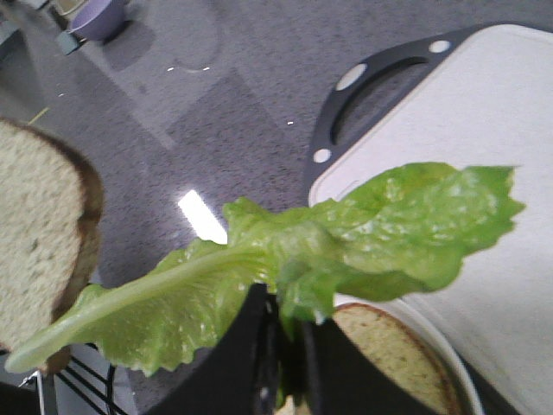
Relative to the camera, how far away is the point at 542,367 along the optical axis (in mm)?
221

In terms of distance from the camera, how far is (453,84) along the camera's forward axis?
366 millimetres

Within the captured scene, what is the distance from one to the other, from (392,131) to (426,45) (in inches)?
4.06

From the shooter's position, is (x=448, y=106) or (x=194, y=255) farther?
(x=448, y=106)

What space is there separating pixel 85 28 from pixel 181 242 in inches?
25.34

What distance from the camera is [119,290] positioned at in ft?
0.491

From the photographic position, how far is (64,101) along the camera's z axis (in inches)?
32.19

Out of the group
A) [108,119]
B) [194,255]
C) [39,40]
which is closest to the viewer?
[194,255]

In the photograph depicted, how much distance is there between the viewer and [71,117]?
2.476 ft

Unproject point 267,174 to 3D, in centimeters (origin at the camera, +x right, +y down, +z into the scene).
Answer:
(-0.6, -2.3, 42.2)

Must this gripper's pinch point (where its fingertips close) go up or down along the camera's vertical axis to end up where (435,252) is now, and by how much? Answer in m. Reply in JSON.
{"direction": "up", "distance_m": 0.017}

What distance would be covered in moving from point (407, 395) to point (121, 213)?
19.00 inches

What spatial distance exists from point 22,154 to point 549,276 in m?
0.309

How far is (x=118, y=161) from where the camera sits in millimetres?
582

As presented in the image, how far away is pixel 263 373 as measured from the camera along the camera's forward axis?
0.084 meters

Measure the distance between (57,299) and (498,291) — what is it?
25.8 centimetres

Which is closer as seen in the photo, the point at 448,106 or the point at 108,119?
the point at 448,106

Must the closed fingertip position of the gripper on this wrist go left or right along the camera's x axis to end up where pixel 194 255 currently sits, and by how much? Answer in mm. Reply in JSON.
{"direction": "left", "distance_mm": 31}

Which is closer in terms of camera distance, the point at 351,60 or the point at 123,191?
the point at 351,60

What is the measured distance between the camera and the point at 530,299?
9.59 inches

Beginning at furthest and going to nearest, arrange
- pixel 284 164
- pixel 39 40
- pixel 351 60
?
pixel 39 40, pixel 351 60, pixel 284 164

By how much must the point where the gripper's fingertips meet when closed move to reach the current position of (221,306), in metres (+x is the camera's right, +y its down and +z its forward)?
(-0.020, 0.005, 0.026)

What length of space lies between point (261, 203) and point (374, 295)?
291 mm

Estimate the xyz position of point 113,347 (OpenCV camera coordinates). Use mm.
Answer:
(-55, 51, 147)

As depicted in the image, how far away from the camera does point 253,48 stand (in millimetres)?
579

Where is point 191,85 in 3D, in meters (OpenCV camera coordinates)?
(-0.117, -0.160, 0.607)

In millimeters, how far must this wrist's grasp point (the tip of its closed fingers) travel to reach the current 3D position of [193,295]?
45
